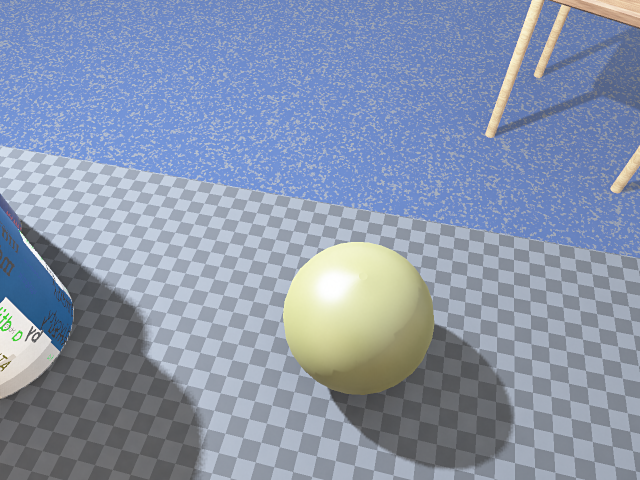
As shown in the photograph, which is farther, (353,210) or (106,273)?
(353,210)

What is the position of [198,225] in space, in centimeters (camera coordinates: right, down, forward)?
(-7.3, -0.9, 29.3)

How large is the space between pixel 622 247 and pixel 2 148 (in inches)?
53.05

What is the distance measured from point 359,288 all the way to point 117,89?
1689 millimetres

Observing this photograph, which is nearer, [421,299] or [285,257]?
[421,299]

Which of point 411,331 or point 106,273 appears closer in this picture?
point 411,331

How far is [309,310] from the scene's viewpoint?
0.194 metres

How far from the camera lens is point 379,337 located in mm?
186

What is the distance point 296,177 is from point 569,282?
3.811 feet

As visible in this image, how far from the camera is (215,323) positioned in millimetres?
254

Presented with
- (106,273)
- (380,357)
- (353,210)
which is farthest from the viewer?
(353,210)

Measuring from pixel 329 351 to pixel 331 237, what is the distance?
0.107m

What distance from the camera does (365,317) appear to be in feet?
0.610

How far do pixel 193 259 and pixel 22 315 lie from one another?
9.1cm

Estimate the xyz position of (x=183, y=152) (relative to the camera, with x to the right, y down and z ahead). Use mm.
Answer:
(-406, -260, 1456)

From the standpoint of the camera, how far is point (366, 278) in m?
0.191

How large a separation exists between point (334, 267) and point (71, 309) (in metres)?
0.146

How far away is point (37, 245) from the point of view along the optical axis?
0.932 ft

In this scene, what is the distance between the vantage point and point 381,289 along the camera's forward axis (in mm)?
190

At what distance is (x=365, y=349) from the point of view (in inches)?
7.34

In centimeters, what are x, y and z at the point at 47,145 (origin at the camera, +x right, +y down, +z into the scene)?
(-82.1, -28.5, 147.4)

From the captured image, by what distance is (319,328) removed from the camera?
190 mm

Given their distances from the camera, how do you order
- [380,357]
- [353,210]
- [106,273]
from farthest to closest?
[353,210] > [106,273] > [380,357]
